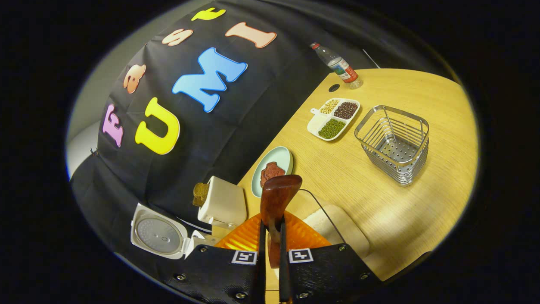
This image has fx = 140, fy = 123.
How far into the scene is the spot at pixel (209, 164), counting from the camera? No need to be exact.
30 in
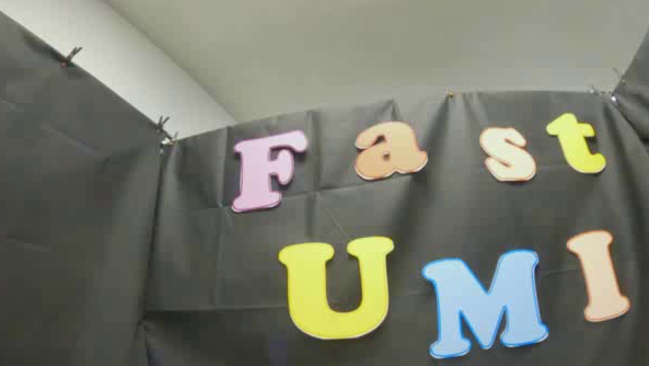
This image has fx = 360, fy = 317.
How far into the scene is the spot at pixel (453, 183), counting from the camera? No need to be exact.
45 in
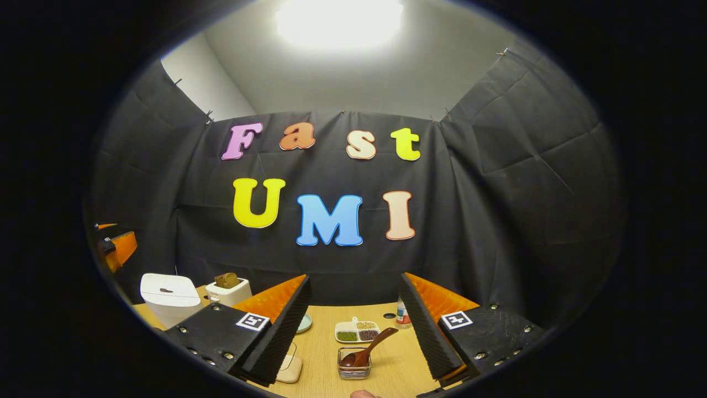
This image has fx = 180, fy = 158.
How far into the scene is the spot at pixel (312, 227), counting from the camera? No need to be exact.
36 in
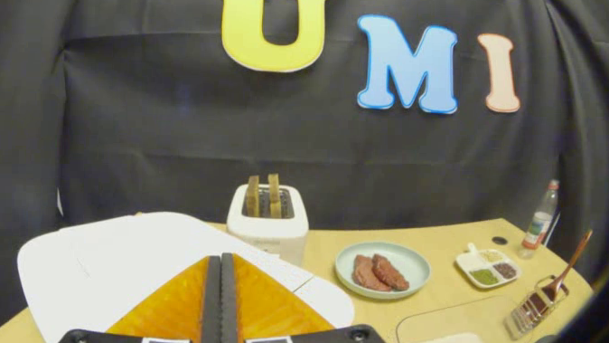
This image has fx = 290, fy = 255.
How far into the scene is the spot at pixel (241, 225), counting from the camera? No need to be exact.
18 in
